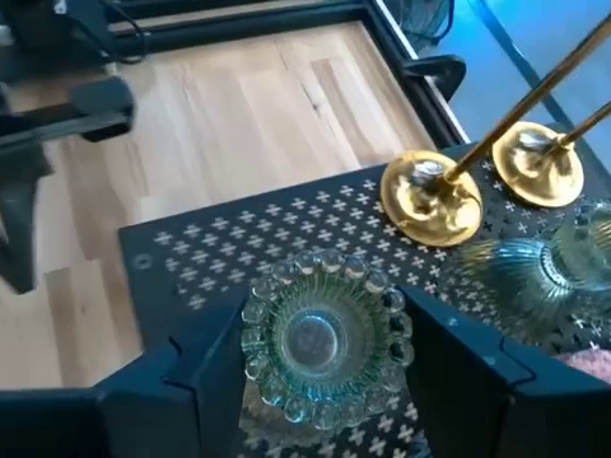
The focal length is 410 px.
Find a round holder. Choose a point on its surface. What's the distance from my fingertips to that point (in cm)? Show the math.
Where the fingertips would meet: at (328, 300), depth ≈ 10.9 cm
Round holder: at (432, 205), depth ≈ 24.3 cm
Forward = object depth − fingertip depth = 24.3 − 10.9 = 13.4 cm
Right of the fingertips ≈ 7.4 cm
Down from the fingertips ≈ -3.3 cm
Total distance = √(forward² + right² + down²) = √(13.4² + 7.4² + (-3.3)²) = 15.7 cm
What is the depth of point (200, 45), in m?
0.47
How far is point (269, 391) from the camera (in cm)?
9.1
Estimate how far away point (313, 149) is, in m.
0.43
